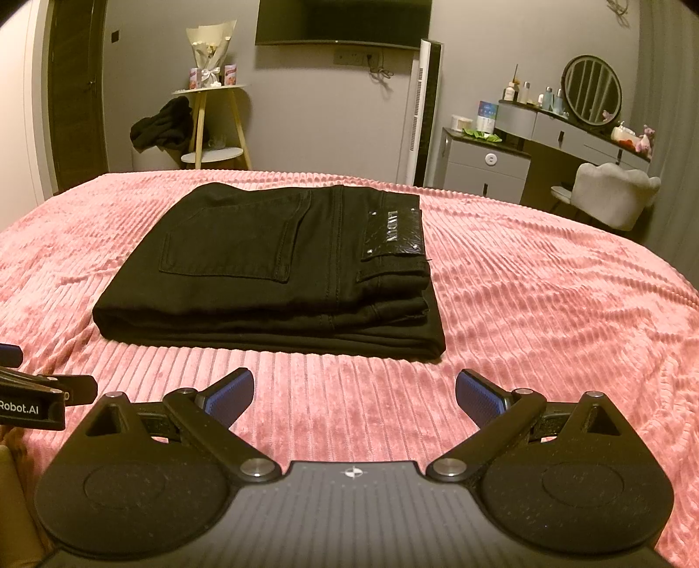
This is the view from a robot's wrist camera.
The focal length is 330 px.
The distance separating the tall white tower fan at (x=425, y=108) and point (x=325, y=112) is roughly 0.63 m.
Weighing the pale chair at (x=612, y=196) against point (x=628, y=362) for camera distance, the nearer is point (x=628, y=362).
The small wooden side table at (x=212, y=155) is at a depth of 1.64 m.
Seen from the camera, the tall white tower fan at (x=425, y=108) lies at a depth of 1.35 m.
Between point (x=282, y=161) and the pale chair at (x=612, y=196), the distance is 1.82 m.
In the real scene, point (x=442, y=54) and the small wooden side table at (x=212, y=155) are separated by 1.36 m, point to point.
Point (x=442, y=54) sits 1.20 m from the camera.
